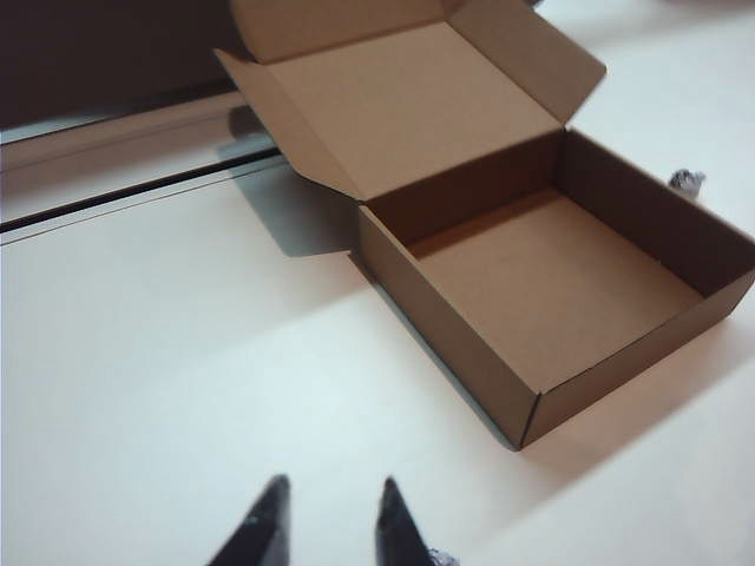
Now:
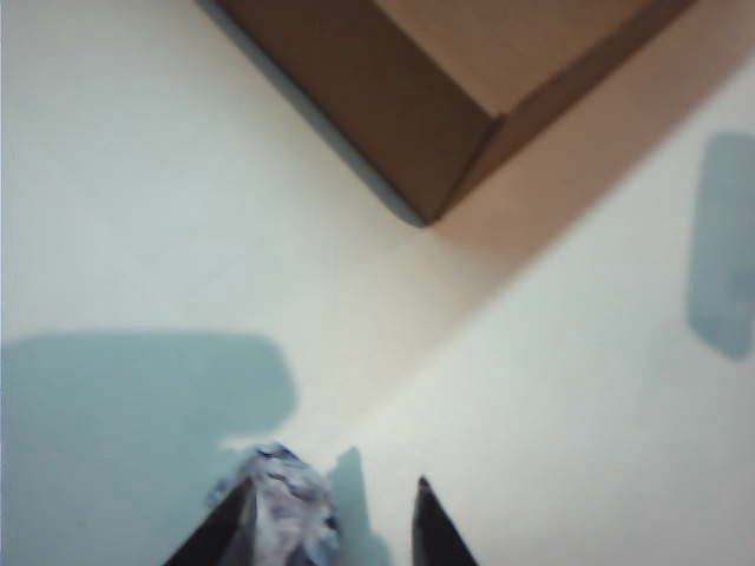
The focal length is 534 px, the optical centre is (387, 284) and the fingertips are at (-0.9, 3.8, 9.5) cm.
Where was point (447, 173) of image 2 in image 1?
[522, 420]
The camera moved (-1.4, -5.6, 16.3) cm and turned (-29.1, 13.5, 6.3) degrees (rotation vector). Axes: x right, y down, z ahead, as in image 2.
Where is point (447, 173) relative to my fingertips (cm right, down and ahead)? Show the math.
In image 1: (522, 420)
Lens distortion: small
With the camera's turn undone = (522, 420) rotated by (29.1, -13.5, -6.3) degrees = (390, 134)
Disparity in x = 390 - 447 = -57 px
Pixels from centre = 390 - 387 = 3 px
Depth = (focal length * move right - pixels from centre * move ahead) / disparity = (534 * (-1.4) - 3 * 16.3) / (-57) = (-747.6 - 48.9) / (-57) = -796.5 / (-57) = 14.0 cm
Right of the camera = (x - centre x) * depth / focal length = (447 - 387) * 14.0 / 534 = 1.6 cm
Down from the camera = (y - centre y) * depth / focal length = (173 - 284) * 14.0 / 534 = -2.9 cm
From the fingertips = (right, down, depth) - fingertips = (1.6, -2.9, 14.0) - (-0.9, 3.8, 9.5) = (2.5, -6.7, 4.5) cm
If I closed now, would that point be between the fingertips? no
